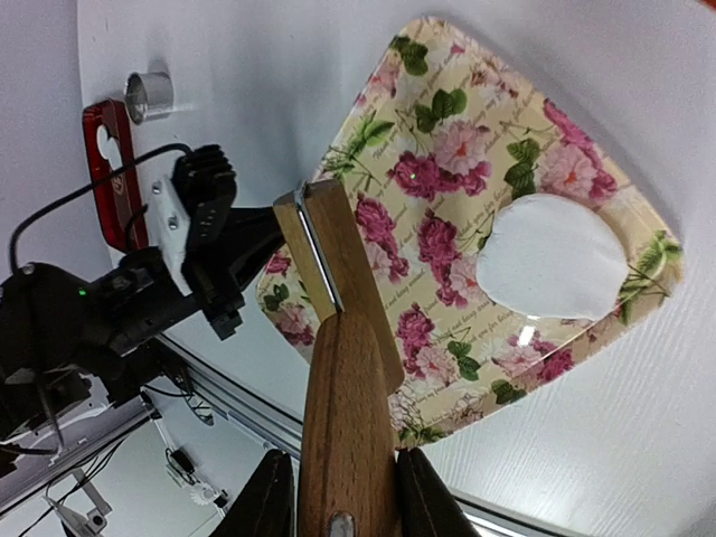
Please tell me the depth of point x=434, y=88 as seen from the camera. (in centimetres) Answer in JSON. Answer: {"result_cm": 21.0}
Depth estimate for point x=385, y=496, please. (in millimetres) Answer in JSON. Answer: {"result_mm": 75}
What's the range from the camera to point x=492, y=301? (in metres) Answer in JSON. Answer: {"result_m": 0.238}
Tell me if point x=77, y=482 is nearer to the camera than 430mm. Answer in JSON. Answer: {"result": false}
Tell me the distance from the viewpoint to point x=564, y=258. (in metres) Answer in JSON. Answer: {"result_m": 0.200}
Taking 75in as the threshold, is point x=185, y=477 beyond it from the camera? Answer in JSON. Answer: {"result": false}
